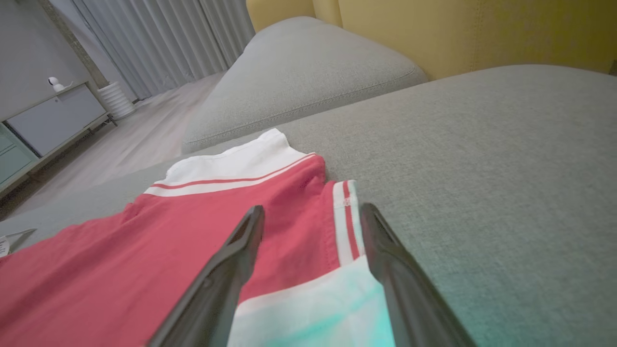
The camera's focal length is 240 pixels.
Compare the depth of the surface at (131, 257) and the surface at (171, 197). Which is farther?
surface at (171, 197)
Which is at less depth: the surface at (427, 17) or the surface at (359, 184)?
surface at (359, 184)
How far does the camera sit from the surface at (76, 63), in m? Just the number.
2.442
